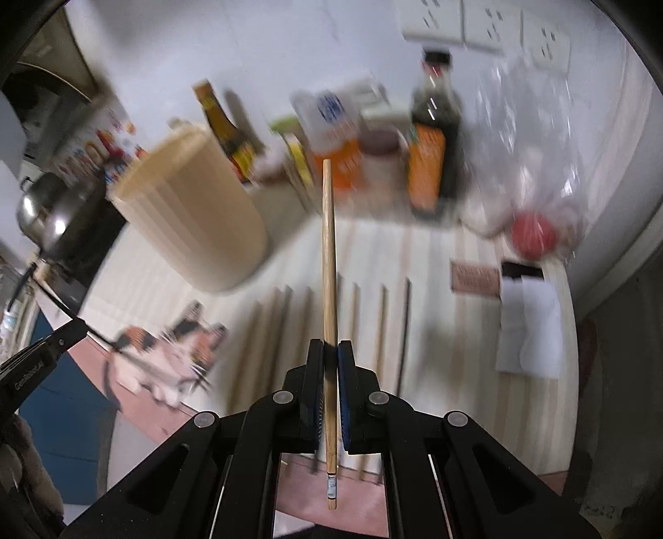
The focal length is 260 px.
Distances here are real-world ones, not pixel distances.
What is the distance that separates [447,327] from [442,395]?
81 mm

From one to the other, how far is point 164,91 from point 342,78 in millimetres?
388

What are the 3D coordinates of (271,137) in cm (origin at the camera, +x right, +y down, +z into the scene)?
(-11.7, -28.7, 44.9)

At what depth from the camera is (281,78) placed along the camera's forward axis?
33.0 centimetres

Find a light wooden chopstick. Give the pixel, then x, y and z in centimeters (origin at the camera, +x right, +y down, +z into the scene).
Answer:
[328, 265], at (-0.1, -0.8, 12.6)

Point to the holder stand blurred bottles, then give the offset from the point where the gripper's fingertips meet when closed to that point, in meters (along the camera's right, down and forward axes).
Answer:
[433, 137], offset (0.114, -0.198, 0.111)

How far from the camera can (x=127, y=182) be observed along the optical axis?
0.782 ft

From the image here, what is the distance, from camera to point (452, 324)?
0.282m

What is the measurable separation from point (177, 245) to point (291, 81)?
32.2cm

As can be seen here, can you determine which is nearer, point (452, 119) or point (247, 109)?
point (452, 119)

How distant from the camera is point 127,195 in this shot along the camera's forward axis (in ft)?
0.765

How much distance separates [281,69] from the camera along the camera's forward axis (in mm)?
314

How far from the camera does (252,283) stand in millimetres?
358

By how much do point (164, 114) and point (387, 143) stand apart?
1.694ft

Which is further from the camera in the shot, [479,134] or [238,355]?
[238,355]

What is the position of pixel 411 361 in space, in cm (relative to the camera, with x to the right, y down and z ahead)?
(9.0, 8.9, 27.1)

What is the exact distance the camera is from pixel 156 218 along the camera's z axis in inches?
8.70

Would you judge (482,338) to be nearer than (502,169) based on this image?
No

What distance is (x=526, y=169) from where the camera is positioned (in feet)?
0.779
